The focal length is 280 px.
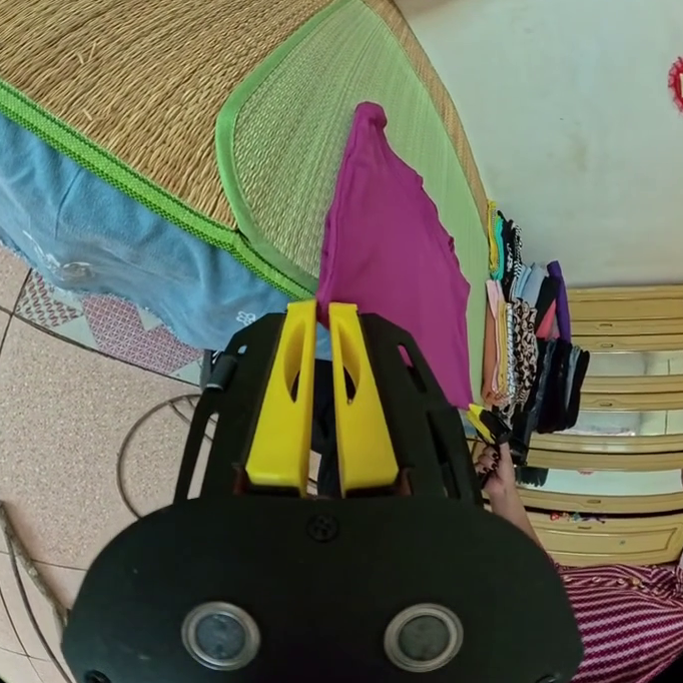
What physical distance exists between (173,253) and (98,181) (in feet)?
0.26

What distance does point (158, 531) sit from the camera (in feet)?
0.14

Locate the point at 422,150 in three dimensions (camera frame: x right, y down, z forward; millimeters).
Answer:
(200, -446, 557)

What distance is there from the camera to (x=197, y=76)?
147 mm

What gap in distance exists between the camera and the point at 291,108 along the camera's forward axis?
0.23 meters

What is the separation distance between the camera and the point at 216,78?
162mm

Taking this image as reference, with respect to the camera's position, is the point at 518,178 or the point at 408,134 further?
the point at 518,178

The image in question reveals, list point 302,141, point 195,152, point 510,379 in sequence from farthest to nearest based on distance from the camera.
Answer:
1. point 510,379
2. point 302,141
3. point 195,152

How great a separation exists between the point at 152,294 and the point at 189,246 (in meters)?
0.18

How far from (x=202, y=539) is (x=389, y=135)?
0.57 meters

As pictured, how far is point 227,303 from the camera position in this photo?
0.24 m

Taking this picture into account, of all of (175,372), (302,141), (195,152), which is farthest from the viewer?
(175,372)

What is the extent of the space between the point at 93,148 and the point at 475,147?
147.2cm

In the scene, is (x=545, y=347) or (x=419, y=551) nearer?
(x=419, y=551)

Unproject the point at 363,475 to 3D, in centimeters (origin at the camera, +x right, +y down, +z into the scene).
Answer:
(0.6, 3.3, 6.6)

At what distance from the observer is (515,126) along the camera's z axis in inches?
34.05

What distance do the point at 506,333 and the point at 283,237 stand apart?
1.08 metres

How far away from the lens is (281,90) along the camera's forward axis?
0.22m

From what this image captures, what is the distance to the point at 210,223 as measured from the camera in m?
0.17

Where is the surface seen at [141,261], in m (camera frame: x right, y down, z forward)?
(-0.164, -0.063, 0.189)

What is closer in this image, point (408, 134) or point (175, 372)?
point (408, 134)

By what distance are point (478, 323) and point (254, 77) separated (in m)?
1.03

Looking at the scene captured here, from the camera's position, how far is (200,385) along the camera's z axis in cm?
77.9
